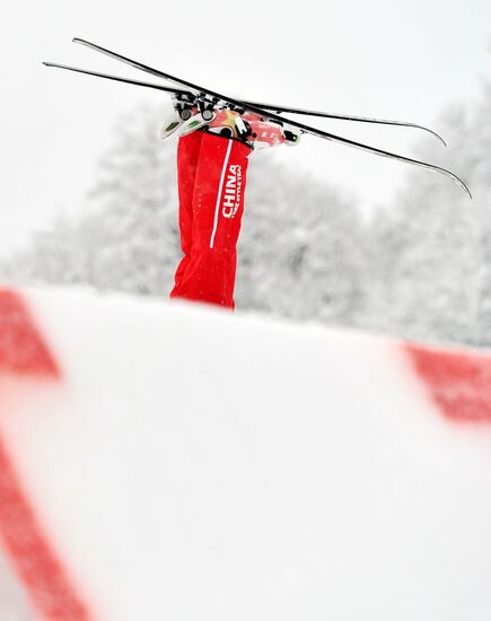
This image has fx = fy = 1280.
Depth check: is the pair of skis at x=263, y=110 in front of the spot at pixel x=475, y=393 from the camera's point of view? no
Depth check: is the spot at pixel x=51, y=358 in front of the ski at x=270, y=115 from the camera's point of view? yes
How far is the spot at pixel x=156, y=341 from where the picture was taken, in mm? It's roughly 2713 mm from the lens.
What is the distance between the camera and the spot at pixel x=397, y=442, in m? That's 2.841 m.
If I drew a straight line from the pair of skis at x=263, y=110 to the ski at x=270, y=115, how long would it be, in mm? Looks like 91 mm.
